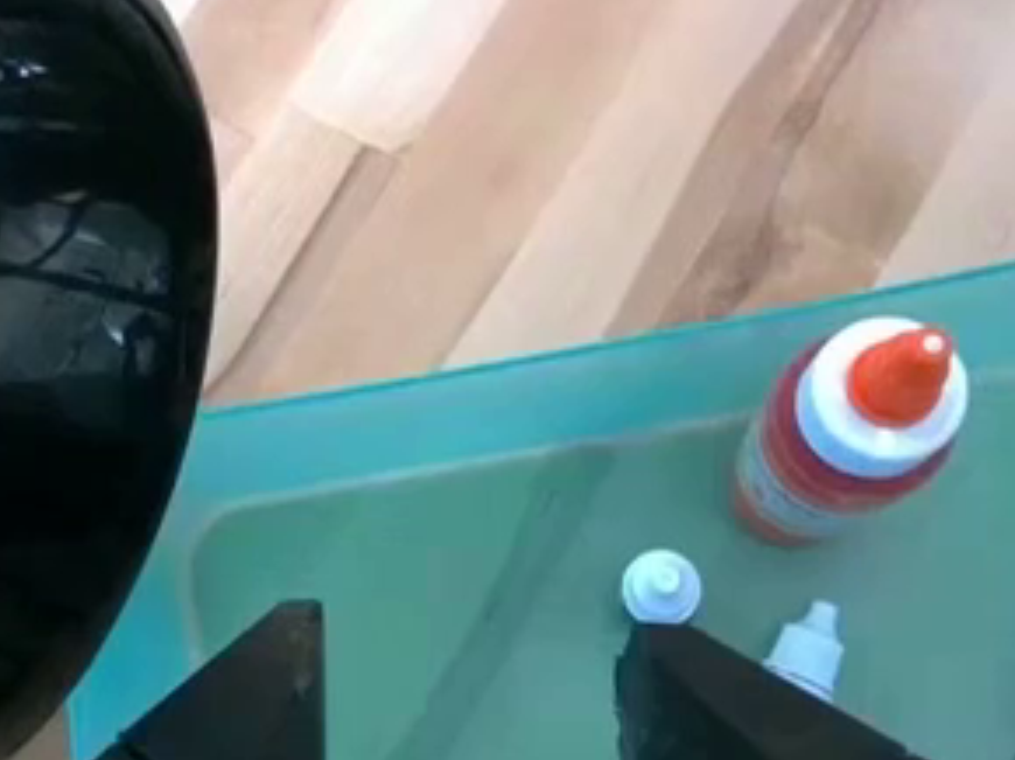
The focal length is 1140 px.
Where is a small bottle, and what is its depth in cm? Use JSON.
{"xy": [848, 436], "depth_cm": 20.2}
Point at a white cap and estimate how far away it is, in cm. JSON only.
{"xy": [663, 590], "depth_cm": 26.0}
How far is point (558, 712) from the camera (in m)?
0.293
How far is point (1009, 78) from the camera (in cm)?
30.7
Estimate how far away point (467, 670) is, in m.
0.299
